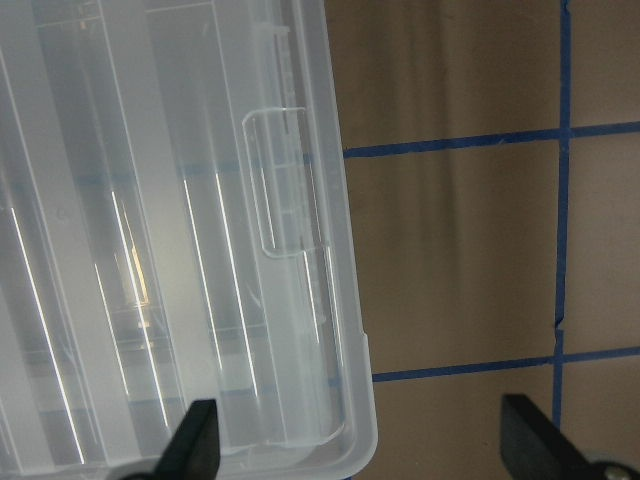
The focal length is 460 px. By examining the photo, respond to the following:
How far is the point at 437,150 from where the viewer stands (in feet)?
1.457

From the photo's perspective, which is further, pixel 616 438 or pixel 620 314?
pixel 616 438

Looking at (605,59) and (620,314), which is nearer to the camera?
(605,59)

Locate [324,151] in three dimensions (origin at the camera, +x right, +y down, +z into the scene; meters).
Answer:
(0.002, -0.054, 0.278)

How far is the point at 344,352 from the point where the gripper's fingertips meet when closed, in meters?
0.154

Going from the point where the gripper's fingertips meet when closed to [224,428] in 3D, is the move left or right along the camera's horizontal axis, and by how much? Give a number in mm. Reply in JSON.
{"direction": "left", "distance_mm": 96}

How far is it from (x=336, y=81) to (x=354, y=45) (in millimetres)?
35

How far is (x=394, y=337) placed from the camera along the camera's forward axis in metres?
0.489

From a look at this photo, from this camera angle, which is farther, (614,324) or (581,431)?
(581,431)

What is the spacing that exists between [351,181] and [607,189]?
0.831 ft

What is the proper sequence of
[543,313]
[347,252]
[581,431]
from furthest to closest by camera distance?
[581,431] > [543,313] > [347,252]

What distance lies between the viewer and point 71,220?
14.14 inches

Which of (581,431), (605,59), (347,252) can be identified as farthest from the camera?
(581,431)

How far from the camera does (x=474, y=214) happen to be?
0.460m

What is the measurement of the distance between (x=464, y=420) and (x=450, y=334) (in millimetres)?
109

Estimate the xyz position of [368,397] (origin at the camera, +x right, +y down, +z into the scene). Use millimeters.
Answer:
(32, 105, 314)

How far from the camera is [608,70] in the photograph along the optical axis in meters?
0.431

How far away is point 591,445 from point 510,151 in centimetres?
35.9

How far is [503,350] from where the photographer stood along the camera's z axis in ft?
1.627

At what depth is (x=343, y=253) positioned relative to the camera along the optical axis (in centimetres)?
29.1

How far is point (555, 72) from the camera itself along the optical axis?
43.0 centimetres

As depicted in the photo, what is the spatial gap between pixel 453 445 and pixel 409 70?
0.408 metres

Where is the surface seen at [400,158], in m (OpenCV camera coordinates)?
(0.076, -0.080, 0.445)

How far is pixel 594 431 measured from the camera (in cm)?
52.9

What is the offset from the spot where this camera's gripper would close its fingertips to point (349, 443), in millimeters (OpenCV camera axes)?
(7, 82, 161)

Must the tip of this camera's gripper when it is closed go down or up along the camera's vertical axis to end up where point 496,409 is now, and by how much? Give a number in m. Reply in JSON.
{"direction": "down", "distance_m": 0.130}

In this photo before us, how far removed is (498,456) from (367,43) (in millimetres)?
470
